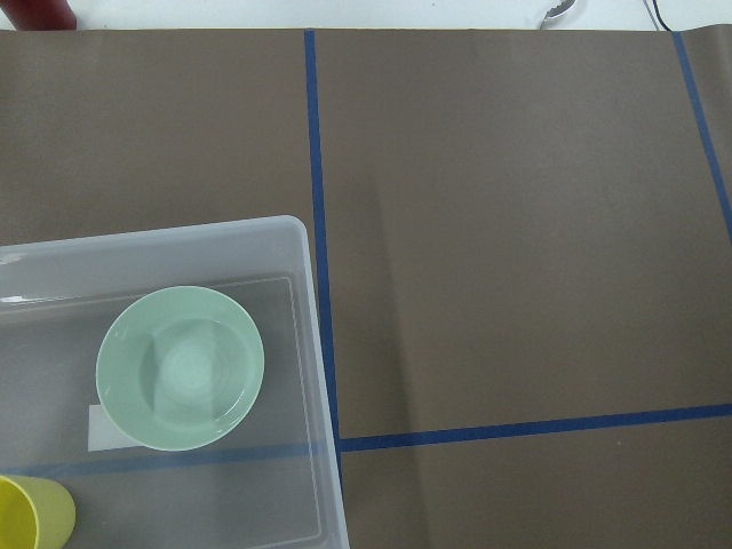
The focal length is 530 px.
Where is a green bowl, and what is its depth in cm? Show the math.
Position in the image: (181, 368)
Endpoints: (180, 286), (180, 451)
Span in pixels = 451 − 286 = 165 px
Actual span ≈ 12.3 cm
Depth = focal length × actual span ÷ span in pixels = 530 × 12.3 ÷ 165 = 39.5 cm
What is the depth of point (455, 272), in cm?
47.7
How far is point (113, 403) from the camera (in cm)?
39.4
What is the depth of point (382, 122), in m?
0.512
